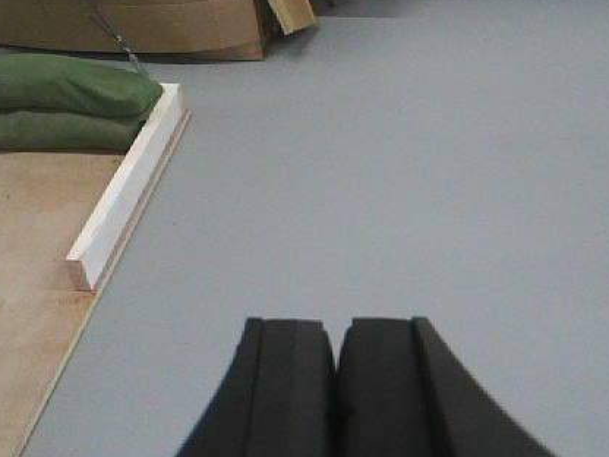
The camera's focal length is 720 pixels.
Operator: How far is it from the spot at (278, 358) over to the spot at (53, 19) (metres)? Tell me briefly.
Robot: Roughly 2.21 meters in a straight line.
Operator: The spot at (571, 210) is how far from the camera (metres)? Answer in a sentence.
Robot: It's roughly 1.55 meters from the lens.
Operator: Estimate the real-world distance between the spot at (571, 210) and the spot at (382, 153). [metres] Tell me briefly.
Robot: Looks like 0.46 meters.
